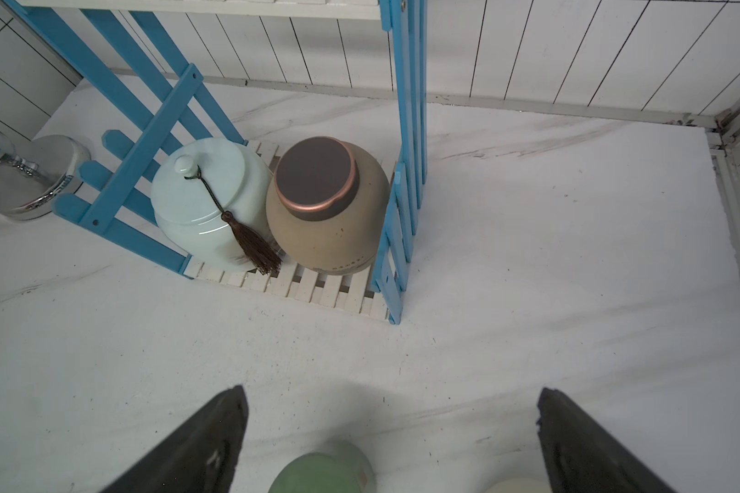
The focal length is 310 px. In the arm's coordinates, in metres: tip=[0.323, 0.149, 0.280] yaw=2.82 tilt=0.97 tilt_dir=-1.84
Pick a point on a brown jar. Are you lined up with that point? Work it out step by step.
Brown jar: at (327, 190)
Where the gripper would land if lowered vertically: (412, 413)
Offset right in the image: about -0.062 m
Offset up in the image: about 0.150 m
Image right, in the arm's axes = (cos(yaw), sin(yaw)) = (cos(2.82), sin(2.82)) = (-0.949, 0.316)
Image up, in the arm's axes = (-sin(yaw), cos(yaw)) = (-0.316, -0.949)
Move = offset right * image right + offset up * image up = -0.062 * (-0.949, 0.316) + 0.150 * (-0.316, -0.949) = (0.011, -0.162) m
Target = tip + move = (0.323, 0.149) + (0.011, -0.162) = (0.334, -0.013) m
Distance to move = sqrt(0.011^2 + (-0.162)^2) = 0.162 m
Lined up (within 0.02 m)? 0.162 >= 0.02, so no
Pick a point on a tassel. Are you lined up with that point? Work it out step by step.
Tassel: at (257, 249)
Where the gripper would land if lowered vertically: (412, 413)
Offset right in the image: about -0.158 m
Offset up in the image: about 0.141 m
Image right, in the arm's axes = (cos(yaw), sin(yaw)) = (cos(2.82), sin(2.82)) = (-0.949, 0.316)
Image up, in the arm's axes = (-sin(yaw), cos(yaw)) = (-0.316, -0.949)
Move = offset right * image right + offset up * image up = -0.158 * (-0.949, 0.316) + 0.141 * (-0.316, -0.949) = (0.105, -0.184) m
Target = tip + move = (0.323, 0.149) + (0.105, -0.184) = (0.428, -0.035) m
Distance to move = sqrt(0.105^2 + (-0.184)^2) = 0.212 m
Lined up (within 0.02 m)? 0.212 >= 0.02, so no
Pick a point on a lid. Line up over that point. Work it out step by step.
Lid: at (184, 205)
Where the gripper would land if lowered vertically: (412, 413)
Offset right in the image: about -0.213 m
Offset up in the image: about 0.163 m
Image right, in the arm's axes = (cos(yaw), sin(yaw)) = (cos(2.82), sin(2.82)) = (-0.949, 0.316)
Image up, in the arm's axes = (-sin(yaw), cos(yaw)) = (-0.316, -0.949)
Move = offset right * image right + offset up * image up = -0.213 * (-0.949, 0.316) + 0.163 * (-0.316, -0.949) = (0.151, -0.222) m
Target = tip + move = (0.323, 0.149) + (0.151, -0.222) = (0.474, -0.073) m
Distance to move = sqrt(0.151^2 + (-0.222)^2) = 0.268 m
Lined up to begin with (within 0.02 m)? 0.268 >= 0.02, so no
